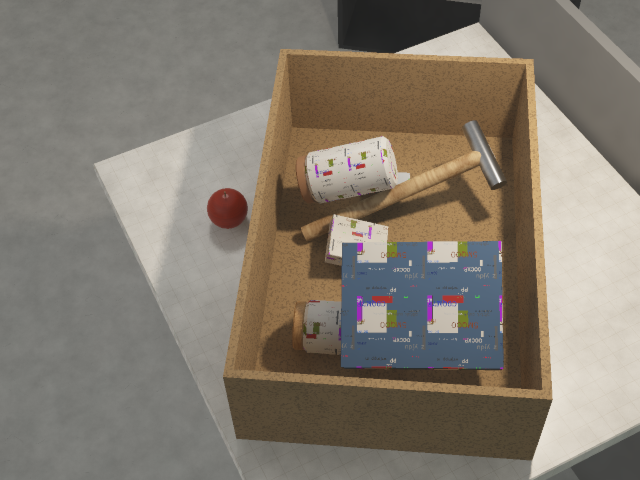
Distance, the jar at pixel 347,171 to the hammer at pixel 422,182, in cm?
13 centimetres.
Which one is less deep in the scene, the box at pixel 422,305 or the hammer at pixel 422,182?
The box.
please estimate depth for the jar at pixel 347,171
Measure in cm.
145 centimetres.
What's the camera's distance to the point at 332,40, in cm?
319 centimetres.
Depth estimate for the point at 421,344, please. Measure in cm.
128 centimetres.
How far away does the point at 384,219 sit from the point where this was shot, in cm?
156 centimetres.
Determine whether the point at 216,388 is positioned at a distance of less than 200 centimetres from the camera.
Yes.
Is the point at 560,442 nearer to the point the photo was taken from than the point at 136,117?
Yes.
